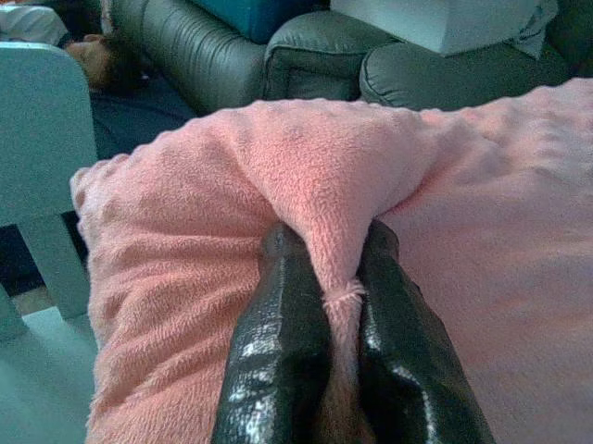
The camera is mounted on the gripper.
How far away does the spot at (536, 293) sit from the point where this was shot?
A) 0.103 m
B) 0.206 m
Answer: A) 0.103 m
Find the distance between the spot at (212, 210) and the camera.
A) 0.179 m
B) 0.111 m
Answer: B) 0.111 m
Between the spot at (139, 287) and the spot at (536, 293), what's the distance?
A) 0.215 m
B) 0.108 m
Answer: B) 0.108 m
